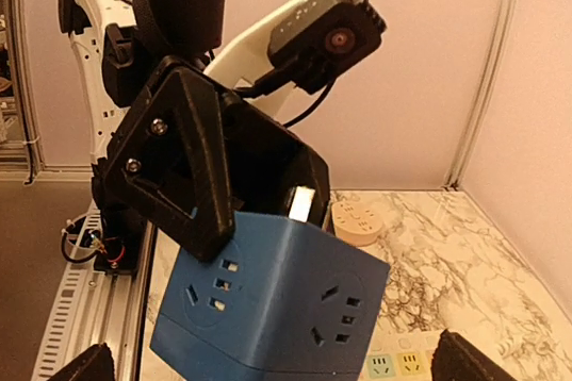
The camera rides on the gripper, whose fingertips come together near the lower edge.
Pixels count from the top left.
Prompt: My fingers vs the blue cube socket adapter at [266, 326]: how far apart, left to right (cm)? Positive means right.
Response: -0.1

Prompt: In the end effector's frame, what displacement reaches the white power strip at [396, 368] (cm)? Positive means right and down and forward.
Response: 15.6, 28.1, 18.6

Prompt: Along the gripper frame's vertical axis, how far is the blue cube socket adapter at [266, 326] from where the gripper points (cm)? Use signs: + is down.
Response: -1.3

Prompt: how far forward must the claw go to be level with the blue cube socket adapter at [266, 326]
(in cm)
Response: 0.5

